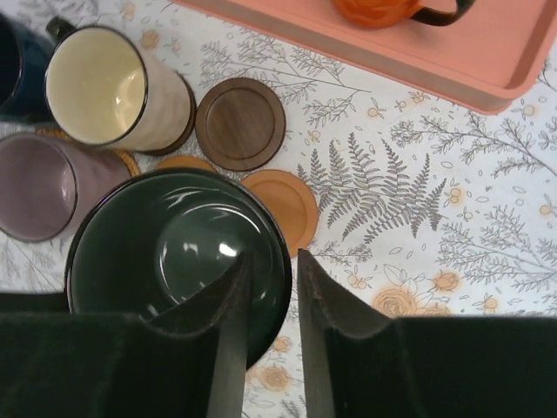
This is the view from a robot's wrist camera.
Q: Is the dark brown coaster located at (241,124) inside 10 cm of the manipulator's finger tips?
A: No.
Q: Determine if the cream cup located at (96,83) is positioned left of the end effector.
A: Yes.
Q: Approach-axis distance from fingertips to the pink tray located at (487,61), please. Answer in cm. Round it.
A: 20 cm.
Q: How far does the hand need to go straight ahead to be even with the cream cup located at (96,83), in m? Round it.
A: 0.20 m.
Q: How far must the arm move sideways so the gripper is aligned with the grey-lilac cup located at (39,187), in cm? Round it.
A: Left 23 cm.
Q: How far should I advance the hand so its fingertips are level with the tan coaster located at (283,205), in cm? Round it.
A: 14 cm.
